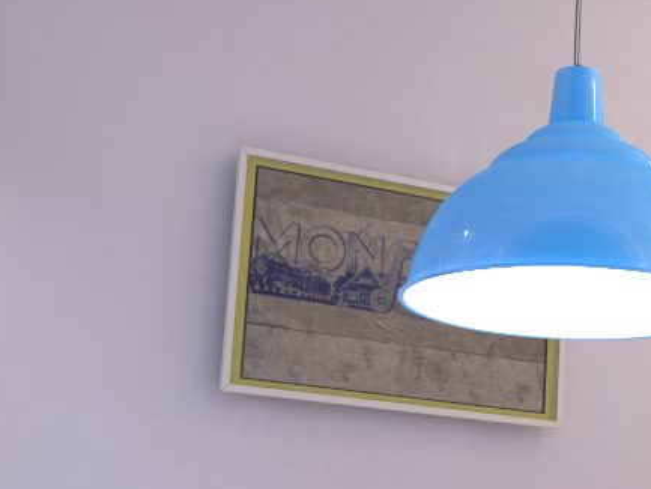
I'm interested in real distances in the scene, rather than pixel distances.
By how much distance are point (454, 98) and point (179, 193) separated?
856 mm

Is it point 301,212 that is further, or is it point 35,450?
point 301,212

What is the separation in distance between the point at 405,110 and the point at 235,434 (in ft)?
3.35

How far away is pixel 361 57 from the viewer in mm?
3704

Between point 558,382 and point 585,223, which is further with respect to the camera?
point 558,382

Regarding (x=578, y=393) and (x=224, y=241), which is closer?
(x=224, y=241)

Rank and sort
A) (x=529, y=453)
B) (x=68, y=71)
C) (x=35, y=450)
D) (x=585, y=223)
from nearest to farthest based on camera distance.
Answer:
1. (x=585, y=223)
2. (x=35, y=450)
3. (x=68, y=71)
4. (x=529, y=453)

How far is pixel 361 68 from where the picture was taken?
3.70m

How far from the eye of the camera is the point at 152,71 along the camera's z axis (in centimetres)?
348

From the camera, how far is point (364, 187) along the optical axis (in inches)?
140

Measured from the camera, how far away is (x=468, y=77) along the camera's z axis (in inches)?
150

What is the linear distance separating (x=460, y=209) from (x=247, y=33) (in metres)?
1.67

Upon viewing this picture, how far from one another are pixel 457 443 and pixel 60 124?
1.31 meters

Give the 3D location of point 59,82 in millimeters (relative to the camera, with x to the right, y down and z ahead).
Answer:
(-646, -392, 3392)

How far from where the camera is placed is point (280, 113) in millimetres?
3584

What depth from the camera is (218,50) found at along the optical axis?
3.56 meters

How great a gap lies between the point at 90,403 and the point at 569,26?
180cm

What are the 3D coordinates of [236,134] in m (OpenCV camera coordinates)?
(-0.23, -0.28, 3.53)

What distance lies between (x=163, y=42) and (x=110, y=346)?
2.61ft

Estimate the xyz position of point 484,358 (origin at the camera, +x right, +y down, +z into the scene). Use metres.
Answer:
(0.43, 0.31, 3.57)

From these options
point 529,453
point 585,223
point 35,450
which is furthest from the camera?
point 529,453

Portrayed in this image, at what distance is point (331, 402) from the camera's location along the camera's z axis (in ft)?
11.1

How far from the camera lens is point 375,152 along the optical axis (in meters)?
3.66
